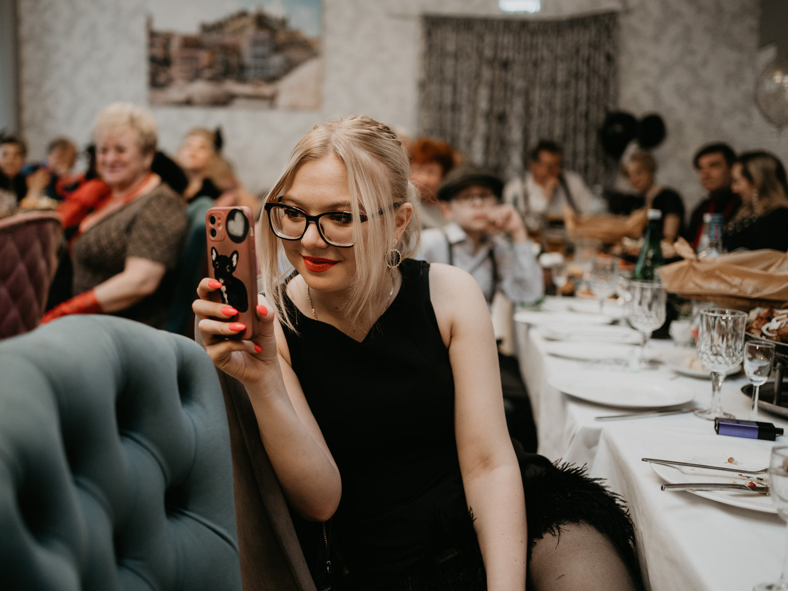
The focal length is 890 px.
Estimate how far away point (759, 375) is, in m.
1.464
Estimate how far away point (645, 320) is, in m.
1.825
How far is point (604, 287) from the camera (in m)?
2.516
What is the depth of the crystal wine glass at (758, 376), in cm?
149.0
